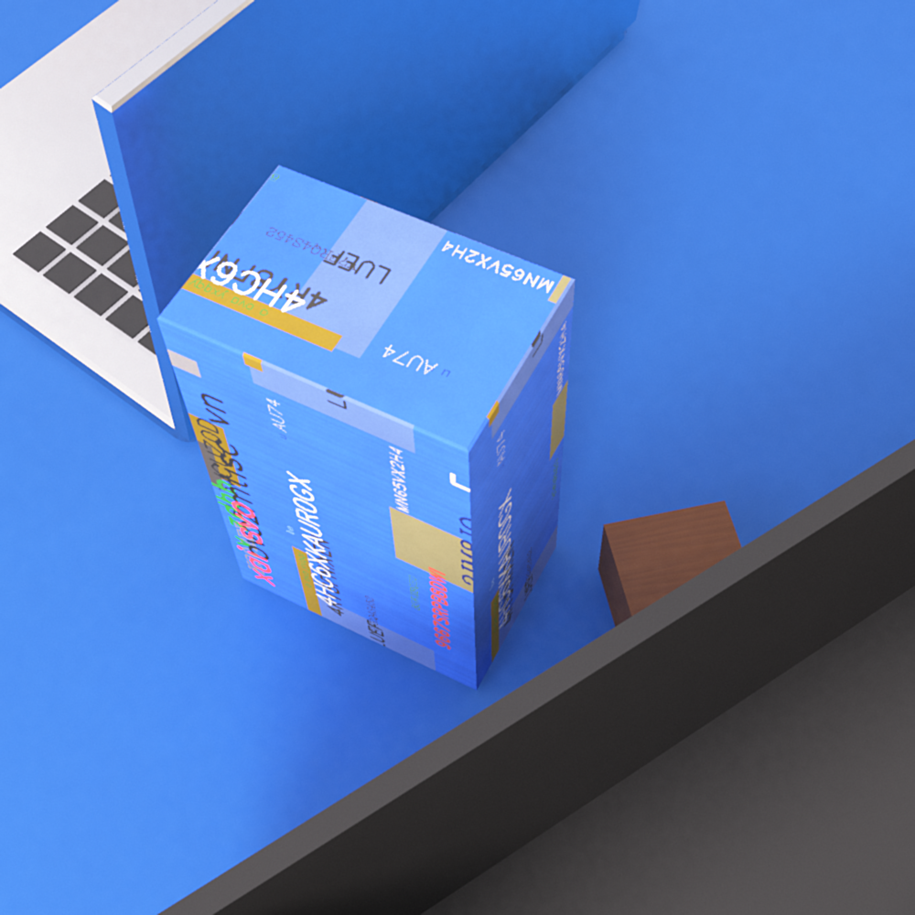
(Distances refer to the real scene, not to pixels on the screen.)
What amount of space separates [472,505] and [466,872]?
0.438 ft

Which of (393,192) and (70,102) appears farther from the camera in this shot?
(70,102)

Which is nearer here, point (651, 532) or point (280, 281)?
point (280, 281)

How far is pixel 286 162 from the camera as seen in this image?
0.488 m

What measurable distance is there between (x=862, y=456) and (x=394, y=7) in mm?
246

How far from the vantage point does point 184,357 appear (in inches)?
16.09

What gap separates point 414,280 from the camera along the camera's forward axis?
40.2 centimetres

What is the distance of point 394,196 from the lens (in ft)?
1.886

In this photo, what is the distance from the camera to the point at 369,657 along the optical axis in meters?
0.514

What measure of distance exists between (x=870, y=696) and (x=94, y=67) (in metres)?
0.445

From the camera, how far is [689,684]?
44.4 cm

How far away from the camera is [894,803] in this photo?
478 mm

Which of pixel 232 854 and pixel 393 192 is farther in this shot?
pixel 393 192

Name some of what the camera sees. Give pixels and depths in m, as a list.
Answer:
- laptop (230,124): 0.445 m

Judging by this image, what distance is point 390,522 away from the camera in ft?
1.407

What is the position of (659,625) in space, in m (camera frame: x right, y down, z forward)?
(0.055, 0.046, 0.387)

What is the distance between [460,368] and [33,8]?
1.418 ft

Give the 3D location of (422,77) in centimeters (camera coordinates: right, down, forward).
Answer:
(-1.3, -14.3, 53.2)
